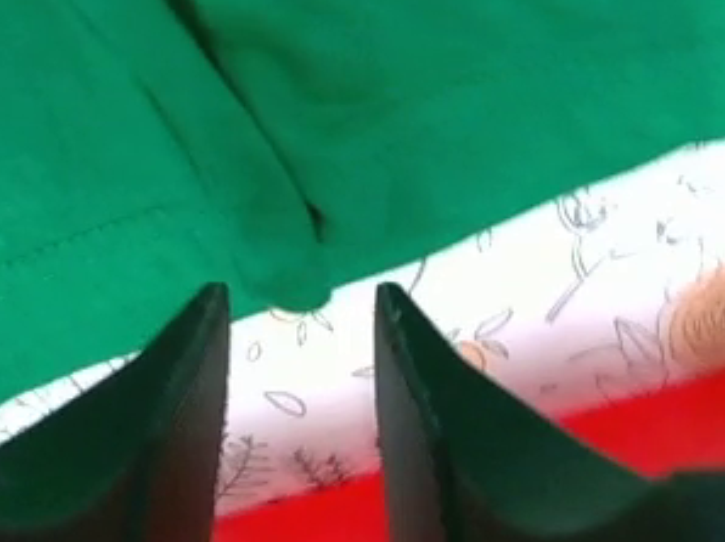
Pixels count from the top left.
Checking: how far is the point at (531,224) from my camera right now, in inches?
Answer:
7.5 in
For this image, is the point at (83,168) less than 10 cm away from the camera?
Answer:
no
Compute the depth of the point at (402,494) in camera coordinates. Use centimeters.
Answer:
10.0 cm
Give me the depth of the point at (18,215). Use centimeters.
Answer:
17.0 cm
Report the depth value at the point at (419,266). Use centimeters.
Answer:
19.3 cm
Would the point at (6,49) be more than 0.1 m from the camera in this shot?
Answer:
yes
